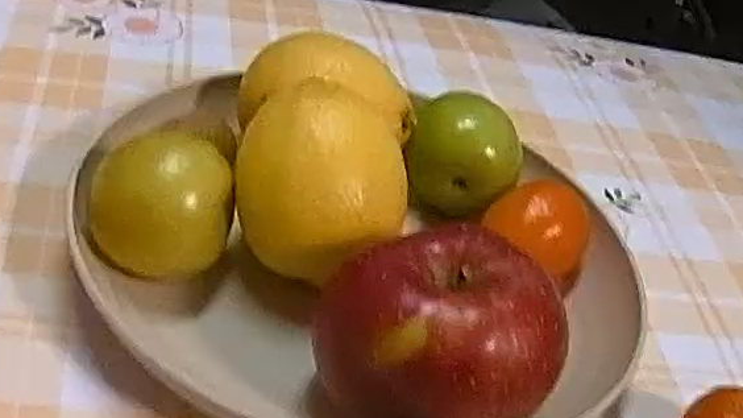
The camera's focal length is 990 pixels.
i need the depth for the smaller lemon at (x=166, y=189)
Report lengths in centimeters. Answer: Roughly 29.2 centimeters
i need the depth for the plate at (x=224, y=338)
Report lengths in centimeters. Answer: Roughly 30.4 centimeters
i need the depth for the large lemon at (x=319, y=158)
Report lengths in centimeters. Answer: Roughly 29.4 centimeters
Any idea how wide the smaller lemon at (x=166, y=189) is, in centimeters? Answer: Roughly 4.4 centimeters
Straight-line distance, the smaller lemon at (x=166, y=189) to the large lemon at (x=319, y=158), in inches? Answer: Roughly 1.8 inches
